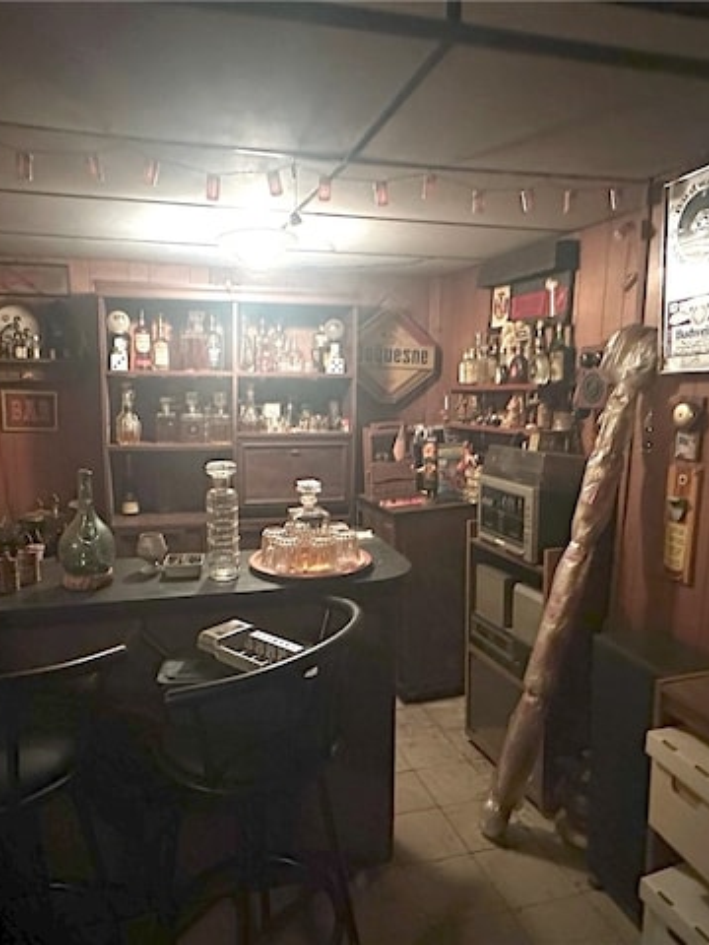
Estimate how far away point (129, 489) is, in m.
3.604
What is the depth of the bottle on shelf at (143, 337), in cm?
345.1
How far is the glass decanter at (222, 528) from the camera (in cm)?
196.3
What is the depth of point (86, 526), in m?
1.774
